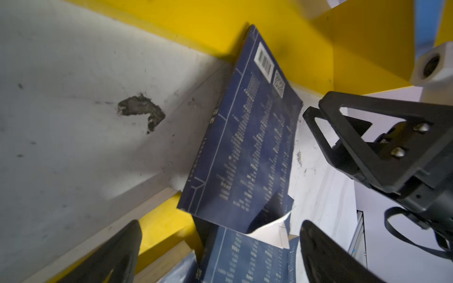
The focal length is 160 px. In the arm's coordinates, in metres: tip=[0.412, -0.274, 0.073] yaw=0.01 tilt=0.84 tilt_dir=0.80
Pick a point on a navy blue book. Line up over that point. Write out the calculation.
Navy blue book: at (235, 193)
Where the gripper would land: (206, 223)
Error right in the picture ~ 0.030 m
Error up in the picture ~ 0.014 m
Picture right, in the arm's axes = (cos(yaw), sin(yaw)) = (cos(0.01), sin(0.01)) = (1.000, 0.010)
Picture up, in the arm's axes = (-sin(yaw), cos(yaw)) = (-0.010, 1.000)
Move = error right * picture right + error up * picture up = 0.030 * (1.000, 0.010) + 0.014 * (-0.010, 1.000) = (0.030, 0.014) m
New position = tip + move = (0.412, -0.274) + (0.030, 0.014) = (0.442, -0.260) m
Length of the move = sqrt(0.030**2 + 0.014**2) = 0.033 m
Lined up before the move (within 0.02 m)? 0.033 >= 0.02, so no
